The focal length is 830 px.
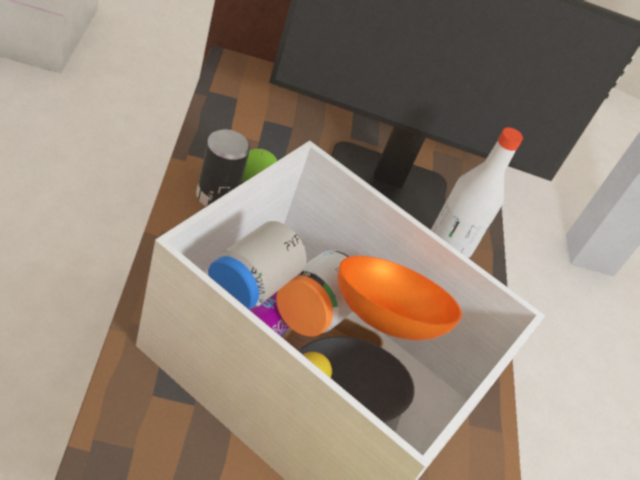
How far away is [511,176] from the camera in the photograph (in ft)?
9.107

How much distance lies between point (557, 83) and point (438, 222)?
0.278 meters

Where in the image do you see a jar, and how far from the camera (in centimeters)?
[259, 263], 98.4 centimeters

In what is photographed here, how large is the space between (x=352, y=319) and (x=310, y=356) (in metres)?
0.228

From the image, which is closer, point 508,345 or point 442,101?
point 508,345

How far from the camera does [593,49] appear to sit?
3.984 feet

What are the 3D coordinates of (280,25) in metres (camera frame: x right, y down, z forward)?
(-0.076, -0.411, 1.587)

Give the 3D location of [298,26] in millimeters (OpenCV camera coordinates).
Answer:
(-33, -331, 1284)

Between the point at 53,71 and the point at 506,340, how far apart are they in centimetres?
187.2

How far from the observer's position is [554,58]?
1236mm

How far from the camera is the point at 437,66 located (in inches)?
50.57

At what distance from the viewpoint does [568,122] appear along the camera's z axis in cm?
130.8

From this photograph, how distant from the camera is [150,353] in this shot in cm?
111.4

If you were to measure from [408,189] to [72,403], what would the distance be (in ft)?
2.927

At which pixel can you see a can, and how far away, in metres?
[222,165], 1.262 metres

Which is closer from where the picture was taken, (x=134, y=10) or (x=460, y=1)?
(x=460, y=1)

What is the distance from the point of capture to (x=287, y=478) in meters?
1.051

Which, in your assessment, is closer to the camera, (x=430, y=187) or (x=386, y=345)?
(x=386, y=345)

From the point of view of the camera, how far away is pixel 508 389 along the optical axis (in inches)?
49.28
